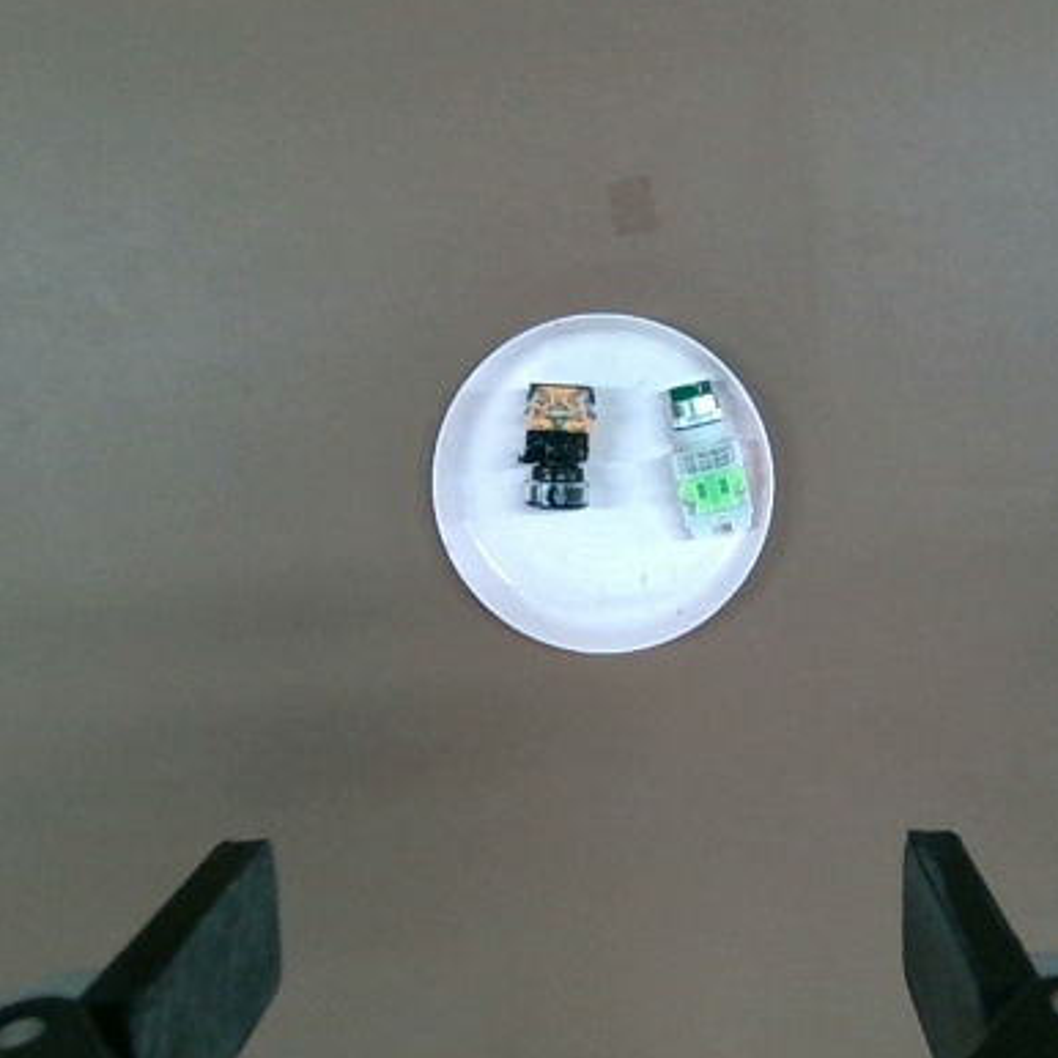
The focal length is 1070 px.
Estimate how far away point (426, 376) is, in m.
0.586
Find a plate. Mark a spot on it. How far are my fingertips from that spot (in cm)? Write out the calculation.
Where the fingertips would meet: at (597, 860), depth ≈ 16.4 cm
Plate: at (609, 576), depth ≈ 59.5 cm
Ahead = object depth − fingertip depth = 59.5 − 16.4 = 43.1 cm
Right of the fingertips ≈ -2.0 cm
Down from the fingertips ≈ 0.4 cm
Total distance = √(ahead² + right² + down²) = √(43.1² + (-2.0)² + 0.4²) = 43.1 cm
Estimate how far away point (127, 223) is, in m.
0.581
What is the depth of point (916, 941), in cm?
14.3
